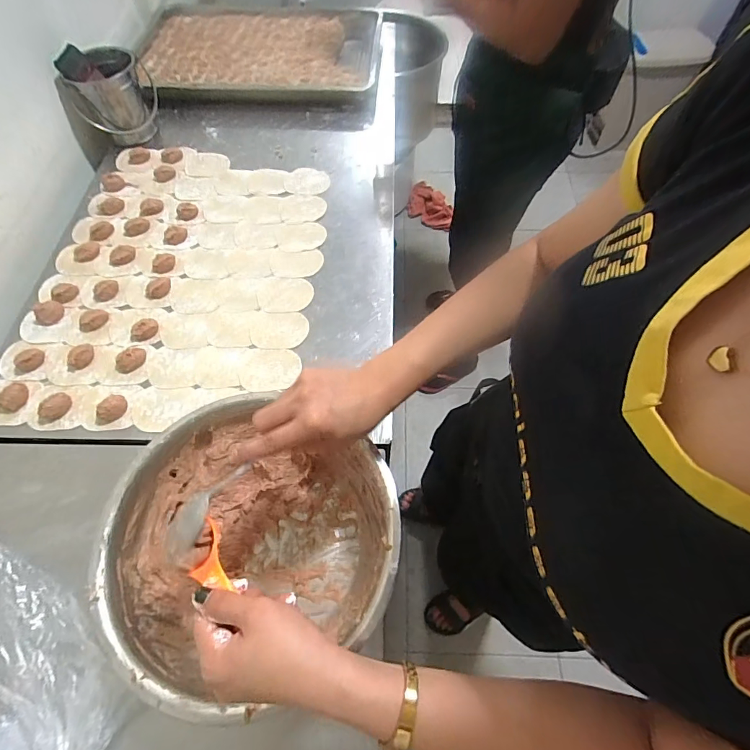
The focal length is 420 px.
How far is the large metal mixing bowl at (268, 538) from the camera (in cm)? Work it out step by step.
Opposite edges: (247, 393), (247, 720)
Physical span ≈ 35.8 cm
Apparent span = 720 − 393 = 327 px
Distance from the camera = focal length × physical span / apparent span = 420 × 35.8 / 327 = 46.0 cm
